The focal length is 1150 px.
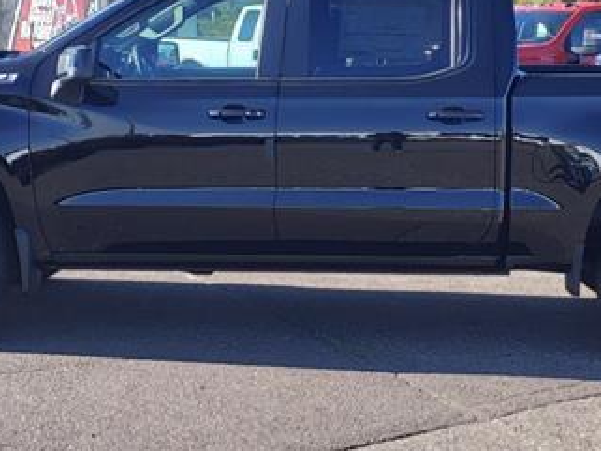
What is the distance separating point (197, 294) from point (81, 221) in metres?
1.55

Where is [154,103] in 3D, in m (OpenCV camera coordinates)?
(-0.72, -0.60, 5.67)

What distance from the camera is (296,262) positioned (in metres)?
5.83

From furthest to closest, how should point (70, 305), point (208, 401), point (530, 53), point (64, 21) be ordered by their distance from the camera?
point (64, 21), point (530, 53), point (70, 305), point (208, 401)

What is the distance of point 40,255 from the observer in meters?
5.87

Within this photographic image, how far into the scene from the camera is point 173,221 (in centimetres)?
575

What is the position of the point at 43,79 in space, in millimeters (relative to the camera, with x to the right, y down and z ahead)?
(-1268, -724, 5730)

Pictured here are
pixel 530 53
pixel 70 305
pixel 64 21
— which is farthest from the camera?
pixel 64 21

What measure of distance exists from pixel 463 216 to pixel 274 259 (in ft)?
3.20

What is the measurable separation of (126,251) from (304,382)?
3.89 ft

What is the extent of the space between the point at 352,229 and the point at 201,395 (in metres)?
1.15

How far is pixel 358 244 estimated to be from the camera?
18.8ft

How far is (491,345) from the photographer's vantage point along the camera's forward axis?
19.9 ft

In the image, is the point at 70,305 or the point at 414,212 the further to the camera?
the point at 70,305

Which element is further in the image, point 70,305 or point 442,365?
point 70,305

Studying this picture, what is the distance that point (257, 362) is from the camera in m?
5.69

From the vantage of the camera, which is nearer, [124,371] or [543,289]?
[124,371]

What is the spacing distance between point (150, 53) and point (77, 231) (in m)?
0.96

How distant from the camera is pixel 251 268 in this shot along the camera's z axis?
19.3ft

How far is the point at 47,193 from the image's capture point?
5752 millimetres

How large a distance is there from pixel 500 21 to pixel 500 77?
32cm

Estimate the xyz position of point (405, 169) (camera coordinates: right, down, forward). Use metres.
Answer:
(0.51, -0.27, 5.60)

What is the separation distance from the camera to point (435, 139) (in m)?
5.57
